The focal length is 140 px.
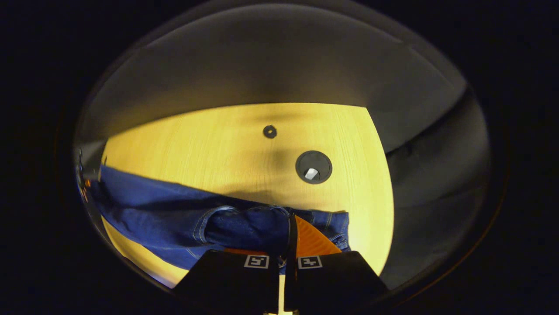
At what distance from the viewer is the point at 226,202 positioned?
17.3cm

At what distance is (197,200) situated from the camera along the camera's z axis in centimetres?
17.7

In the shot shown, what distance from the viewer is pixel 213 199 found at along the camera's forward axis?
0.177 m

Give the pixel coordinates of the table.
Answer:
(218,140)
